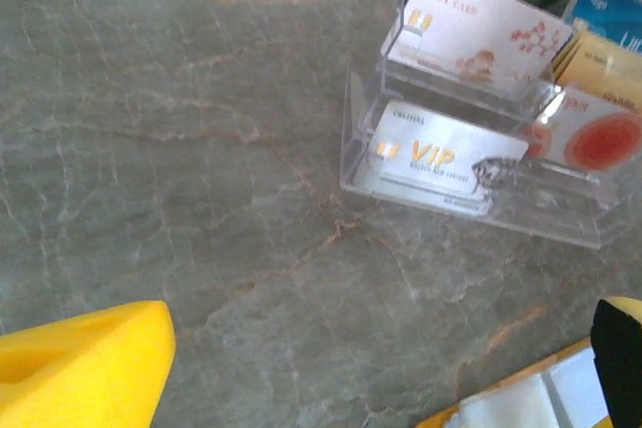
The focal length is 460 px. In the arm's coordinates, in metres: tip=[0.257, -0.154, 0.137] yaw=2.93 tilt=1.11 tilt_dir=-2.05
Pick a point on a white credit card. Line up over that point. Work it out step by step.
White credit card: pixel (425, 150)
Going straight down, the gripper lands at: (237, 391)
Error right in the image ≈ 0.076 m
Error up in the image ≈ 0.120 m
Image right, in the arm's axes = (cos(yaw), sin(yaw)) = (cos(2.93), sin(2.93)) = (-0.978, 0.210)
Image up, in the arm's axes = (-sin(yaw), cos(yaw)) = (-0.210, -0.978)
Move = error right × image right + error up × image up = 0.076 × (-0.978, 0.210) + 0.120 × (-0.210, -0.978) = (-0.100, -0.101) m
Goal = tip + move = (0.257, -0.154) + (-0.100, -0.101) = (0.157, -0.255) m
Length of the move = √((-0.100)² + (-0.101)²) = 0.142 m
Lined up before the move (within 0.02 m)? 0.142 ≥ 0.02, so no
